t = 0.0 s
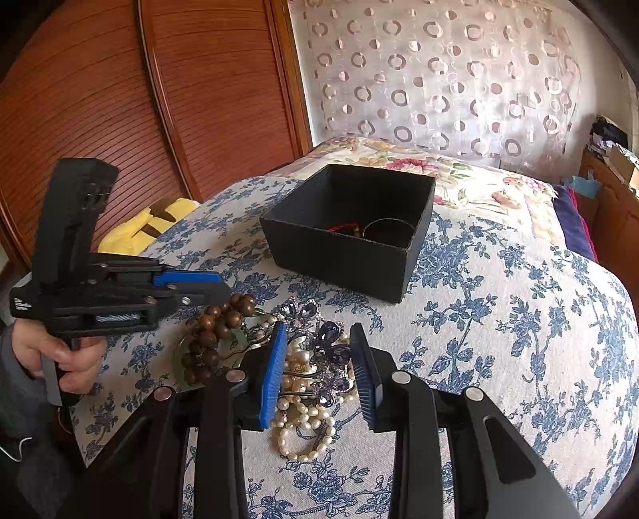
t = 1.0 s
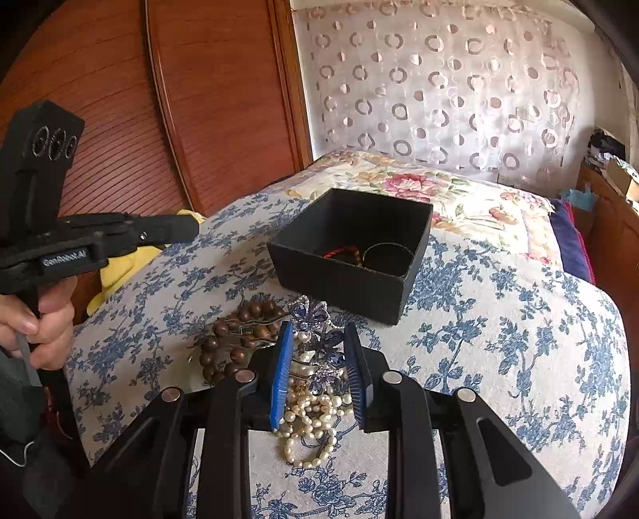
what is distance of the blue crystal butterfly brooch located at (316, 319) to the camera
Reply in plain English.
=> 128 mm or so.
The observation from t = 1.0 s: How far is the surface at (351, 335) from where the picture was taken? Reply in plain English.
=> Somewhere near 107 mm.
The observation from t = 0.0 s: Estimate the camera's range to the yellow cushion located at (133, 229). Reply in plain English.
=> Somewhere near 528 mm.
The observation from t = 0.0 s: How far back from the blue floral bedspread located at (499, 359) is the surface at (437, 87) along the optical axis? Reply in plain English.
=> About 1174 mm further away.
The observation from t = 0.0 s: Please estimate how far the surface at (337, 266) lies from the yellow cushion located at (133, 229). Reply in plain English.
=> They're about 628 mm apart.
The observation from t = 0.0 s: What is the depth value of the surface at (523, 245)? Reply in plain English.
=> Looks like 204 mm.
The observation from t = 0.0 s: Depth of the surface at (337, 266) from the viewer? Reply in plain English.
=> Close to 192 mm.
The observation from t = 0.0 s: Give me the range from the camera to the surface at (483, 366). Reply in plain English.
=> 134 mm from the camera.
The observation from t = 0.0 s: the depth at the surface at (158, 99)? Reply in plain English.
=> 573 mm from the camera.
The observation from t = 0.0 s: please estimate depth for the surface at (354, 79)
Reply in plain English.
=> It's roughly 1591 mm from the lens.
